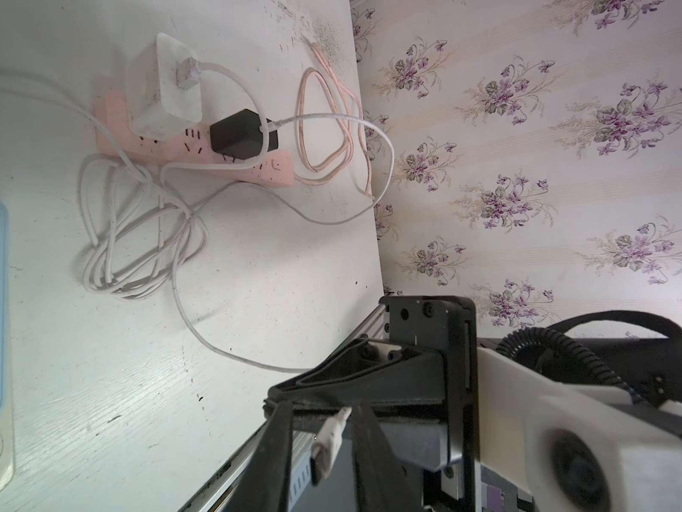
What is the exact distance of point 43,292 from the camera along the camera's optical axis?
195 millimetres

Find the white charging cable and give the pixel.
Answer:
(189, 324)

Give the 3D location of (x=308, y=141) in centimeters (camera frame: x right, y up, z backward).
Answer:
(-5.8, 18.7, -49.4)

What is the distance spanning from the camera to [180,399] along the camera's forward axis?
283 mm

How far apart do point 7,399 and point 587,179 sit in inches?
34.04

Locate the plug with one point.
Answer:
(327, 443)

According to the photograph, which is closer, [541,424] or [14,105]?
[541,424]

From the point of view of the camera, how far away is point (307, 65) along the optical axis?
0.496 metres

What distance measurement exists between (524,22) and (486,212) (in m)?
0.361

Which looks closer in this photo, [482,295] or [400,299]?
[400,299]

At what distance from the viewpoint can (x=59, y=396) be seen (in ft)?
0.660

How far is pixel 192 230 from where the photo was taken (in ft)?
0.971

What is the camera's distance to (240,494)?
0.060 meters

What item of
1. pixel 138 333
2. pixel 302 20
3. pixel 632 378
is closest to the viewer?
pixel 632 378

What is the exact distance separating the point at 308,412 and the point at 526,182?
2.338ft

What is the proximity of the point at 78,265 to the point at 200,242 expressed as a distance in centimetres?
10.9

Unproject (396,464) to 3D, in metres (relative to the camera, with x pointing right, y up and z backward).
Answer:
(0.013, -0.046, -0.069)

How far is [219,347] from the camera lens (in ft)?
1.062

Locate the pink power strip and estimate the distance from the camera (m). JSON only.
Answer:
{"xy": [195, 150], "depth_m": 0.273}

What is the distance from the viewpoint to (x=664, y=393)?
0.140m
